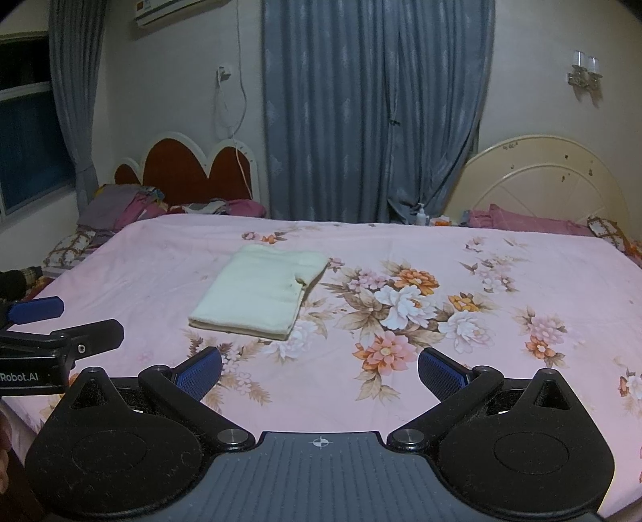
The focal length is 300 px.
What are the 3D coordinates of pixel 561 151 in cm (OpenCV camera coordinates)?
(159.4, -83.7, 136.9)

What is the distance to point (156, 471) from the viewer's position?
0.045m

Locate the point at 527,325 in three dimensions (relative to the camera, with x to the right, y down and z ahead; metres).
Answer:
(0.371, 0.086, 0.439)

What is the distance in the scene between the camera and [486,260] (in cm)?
65.1

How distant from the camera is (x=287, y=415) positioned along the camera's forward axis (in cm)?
32.6

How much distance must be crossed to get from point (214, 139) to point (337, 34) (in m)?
1.070

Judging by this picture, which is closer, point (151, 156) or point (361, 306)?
point (361, 306)

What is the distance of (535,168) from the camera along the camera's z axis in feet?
4.858

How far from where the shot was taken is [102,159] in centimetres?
180.1

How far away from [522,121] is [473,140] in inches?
15.51

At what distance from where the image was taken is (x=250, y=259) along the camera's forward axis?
62.2 cm

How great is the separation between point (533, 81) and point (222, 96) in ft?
6.791

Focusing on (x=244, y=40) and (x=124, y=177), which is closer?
(x=244, y=40)

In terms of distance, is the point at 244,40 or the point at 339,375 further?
the point at 244,40

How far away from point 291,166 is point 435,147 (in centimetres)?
89.9

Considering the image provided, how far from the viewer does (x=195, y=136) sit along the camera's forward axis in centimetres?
179.8

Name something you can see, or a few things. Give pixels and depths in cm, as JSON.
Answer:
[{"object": "bed", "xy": [521, 289], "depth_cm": 53.3}]

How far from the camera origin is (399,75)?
139.8 centimetres
